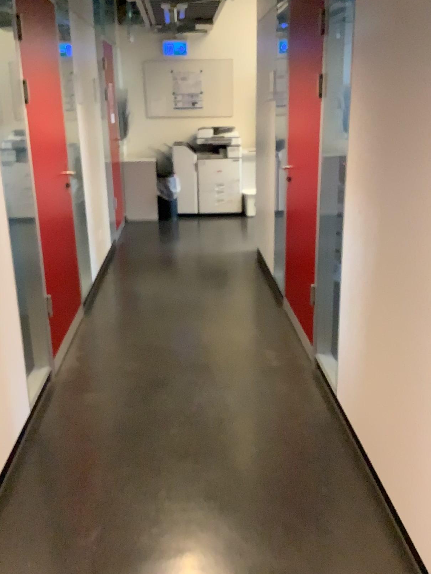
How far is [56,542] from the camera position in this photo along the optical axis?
2.09 metres

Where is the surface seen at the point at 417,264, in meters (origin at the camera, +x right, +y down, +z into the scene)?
(0.63, -0.07, 1.80)

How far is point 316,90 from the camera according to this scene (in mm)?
3043

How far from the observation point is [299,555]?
2023 mm

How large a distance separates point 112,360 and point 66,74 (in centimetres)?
197

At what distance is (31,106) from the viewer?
2.99 meters

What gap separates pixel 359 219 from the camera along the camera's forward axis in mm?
2400

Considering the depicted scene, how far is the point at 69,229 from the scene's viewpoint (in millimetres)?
3773

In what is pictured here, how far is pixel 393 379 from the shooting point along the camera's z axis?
2.06 meters

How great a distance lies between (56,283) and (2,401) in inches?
49.5

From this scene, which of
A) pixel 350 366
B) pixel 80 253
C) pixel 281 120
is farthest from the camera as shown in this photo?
pixel 281 120

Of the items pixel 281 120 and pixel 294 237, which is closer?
pixel 294 237

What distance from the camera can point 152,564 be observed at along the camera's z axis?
6.54 ft

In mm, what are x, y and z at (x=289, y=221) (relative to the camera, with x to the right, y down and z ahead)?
(466, -414, 3628)

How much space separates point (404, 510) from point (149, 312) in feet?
8.40

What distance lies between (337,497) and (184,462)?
2.16 feet

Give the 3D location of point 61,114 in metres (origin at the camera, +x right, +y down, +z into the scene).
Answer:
(-0.99, -1.11, 3.66)

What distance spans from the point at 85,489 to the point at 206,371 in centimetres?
114

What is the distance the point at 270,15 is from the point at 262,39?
0.93 feet

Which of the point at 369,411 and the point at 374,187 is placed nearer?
the point at 374,187

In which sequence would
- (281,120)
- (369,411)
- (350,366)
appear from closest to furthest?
(369,411) → (350,366) → (281,120)

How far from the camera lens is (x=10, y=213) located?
108 inches

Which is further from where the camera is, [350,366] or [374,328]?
[350,366]
